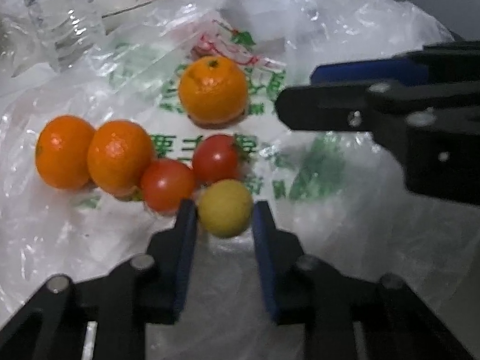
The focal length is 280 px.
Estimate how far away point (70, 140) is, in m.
0.138
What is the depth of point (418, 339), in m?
0.044
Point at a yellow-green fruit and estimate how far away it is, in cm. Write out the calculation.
Location: (225, 204)
Endpoints: (225, 180), (225, 238)
Size in the image = 238 - 180 = 58 px
Physical size ≈ 2.5 cm
Depth = focal length × physical size / size in the image = 280 × 2.5 / 58 = 12.1 cm
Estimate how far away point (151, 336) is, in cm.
9.3
